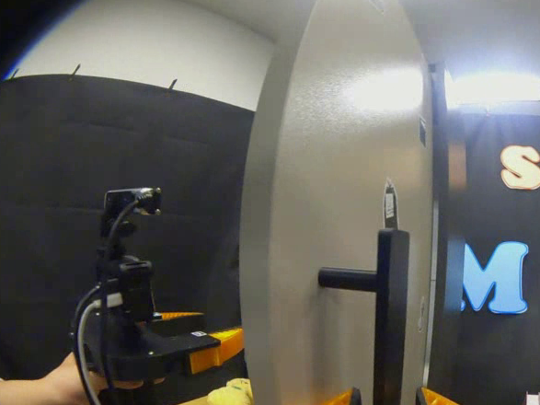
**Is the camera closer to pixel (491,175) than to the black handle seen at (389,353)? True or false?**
False

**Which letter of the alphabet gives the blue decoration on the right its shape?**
M

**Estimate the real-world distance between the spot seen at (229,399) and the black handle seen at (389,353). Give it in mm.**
About 708 mm

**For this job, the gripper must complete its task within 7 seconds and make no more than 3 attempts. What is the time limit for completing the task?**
7 seconds

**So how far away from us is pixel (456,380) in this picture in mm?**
About 614 mm

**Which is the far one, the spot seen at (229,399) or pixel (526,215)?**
Pixel (526,215)

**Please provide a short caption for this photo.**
A tall grey panel stands in front of dark walls, with a hand and a black-and-orange device at the left.

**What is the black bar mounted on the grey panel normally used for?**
Pulling or pushing it open

